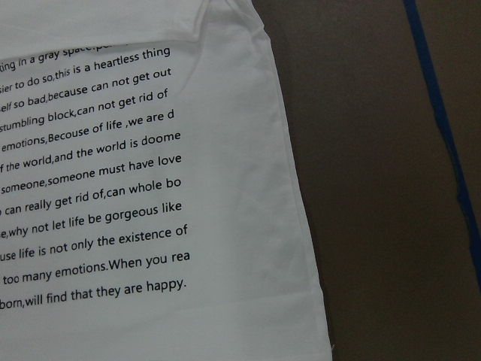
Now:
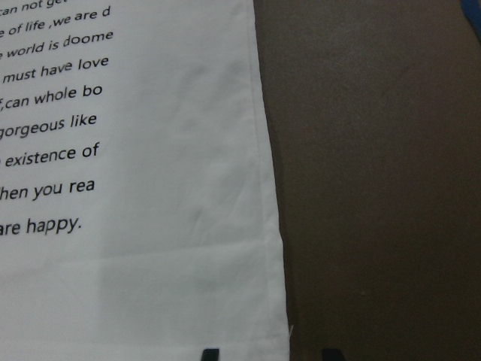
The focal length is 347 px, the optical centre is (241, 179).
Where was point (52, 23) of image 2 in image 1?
[128, 123]
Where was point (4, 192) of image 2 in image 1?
[123, 262]
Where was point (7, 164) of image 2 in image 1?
[121, 241]
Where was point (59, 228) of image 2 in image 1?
[171, 287]
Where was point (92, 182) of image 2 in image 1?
[187, 253]
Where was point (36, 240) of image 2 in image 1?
[156, 296]
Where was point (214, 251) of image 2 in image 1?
[279, 299]
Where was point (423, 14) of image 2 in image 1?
[408, 123]
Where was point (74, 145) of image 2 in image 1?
[169, 226]
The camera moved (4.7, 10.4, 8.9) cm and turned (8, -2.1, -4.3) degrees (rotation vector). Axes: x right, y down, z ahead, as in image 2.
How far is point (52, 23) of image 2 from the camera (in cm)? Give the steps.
Same point in image 1: (128, 123)
Lens distortion: small
With the camera's turn undone = (128, 123) rotated by (-8, 2.1, 4.3) degrees = (146, 165)
Parallax in y = 165 - 23 = 142 px
Pixels from centre = 165 - 179 = -14 px
Depth = (focal length * move down - pixels from centre * move ahead) / parallax = (347 * 10.4 - (-14) * 8.9) / 142 = (3608.8 - (-124.6)) / 142 = 3733.4 / 142 = 26.3 cm
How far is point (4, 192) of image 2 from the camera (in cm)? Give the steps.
Same point in image 1: (123, 262)
Lens distortion: small
With the camera's turn undone = (123, 262) rotated by (-8, 2.1, 4.3) degrees = (124, 305)
Parallax in x = 124 - 4 = 120 px
Pixels from centre = 124 - 241 = -117 px
Depth = (focal length * move right - pixels from centre * move ahead) / parallax = (347 * 4.7 - (-117) * 8.9) / 120 = (1630.9 - (-1041.3)) / 120 = 2672.2 / 120 = 22.3 cm
